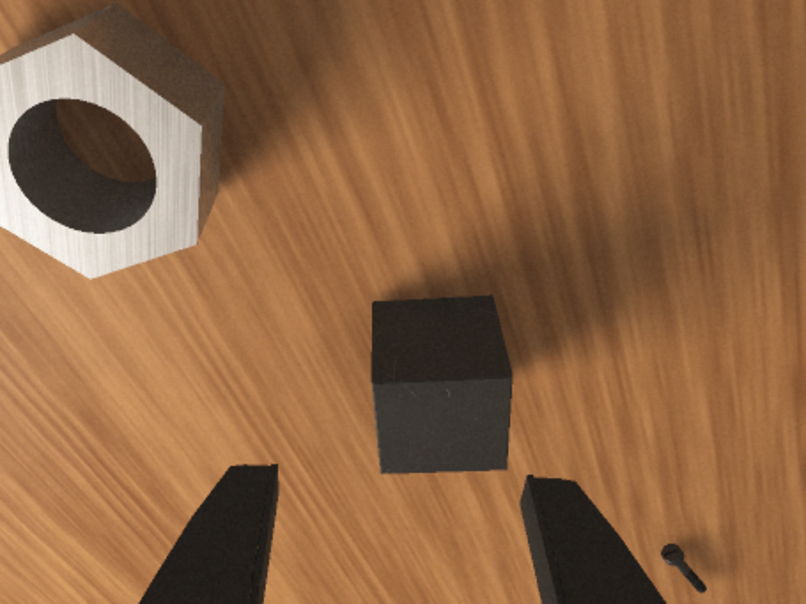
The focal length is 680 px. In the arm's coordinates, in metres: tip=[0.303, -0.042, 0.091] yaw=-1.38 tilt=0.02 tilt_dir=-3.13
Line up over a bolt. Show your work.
Bolt: at (677, 558)
Where the gripper would land: (398, 423)
Gap right in the picture ≈ 0.084 m
Gap up in the picture ≈ -0.071 m
Picture right, in the arm's axes = (cos(yaw), sin(yaw)) = (cos(-1.38), sin(-1.38)) = (0.190, -0.982)
Picture up, in the arm's axes = (-sin(yaw), cos(yaw)) = (0.982, 0.190)
Move = gap right · picture right + gap up · picture up = 0.084 · (0.190, -0.982) + (-0.071) · (0.982, 0.190) = (-0.054, -0.096) m
Target = tip + move = (0.303, -0.042) + (-0.054, -0.096) = (0.249, -0.138) m
Distance to move = √((-0.054)² + (-0.096)²) = 0.110 m
Already lined up (within 0.02 m)? 0.110 ≥ 0.02, so no
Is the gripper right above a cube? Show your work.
Cube: at (440, 385)
Where the gripper would land: (398, 423)
Gap right in the picture ≈ 0.007 m
Gap up in the picture ≈ 0.011 m
Picture right, in the arm's axes = (cos(yaw), sin(yaw)) = (cos(-1.38), sin(-1.38)) = (0.190, -0.982)
Picture up, in the arm's axes = (-sin(yaw), cos(yaw)) = (0.982, 0.190)
Move = gap right · picture right + gap up · picture up = 0.007 · (0.190, -0.982) + 0.011 · (0.982, 0.190) = (0.012, -0.005) m
Target = tip + move = (0.303, -0.042) + (0.012, -0.005) = (0.315, -0.047) m
Distance to move = √(0.012² + (-0.005)²) = 0.013 m
Lined up (within 0.02 m)? 0.013 < 0.02, so yes
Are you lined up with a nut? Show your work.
Nut: at (55, 181)
Where the gripper would land: (398, 423)
Gap right in the picture ≈ -0.065 m
Gap up in the picture ≈ 0.043 m
Picture right, in the arm's axes = (cos(yaw), sin(yaw)) = (cos(-1.38), sin(-1.38)) = (0.190, -0.982)
Picture up, in the arm's axes = (-sin(yaw), cos(yaw)) = (0.982, 0.190)
Move = gap right · picture right + gap up · picture up = -0.065 · (0.190, -0.982) + 0.043 · (0.982, 0.190) = (0.030, 0.072) m
Target = tip + move = (0.303, -0.042) + (0.030, 0.072) = (0.333, 0.030) m
Distance to move = √(0.030² + 0.072²) = 0.078 m
Lined up (within 0.02 m)? 0.078 ≥ 0.02, so no
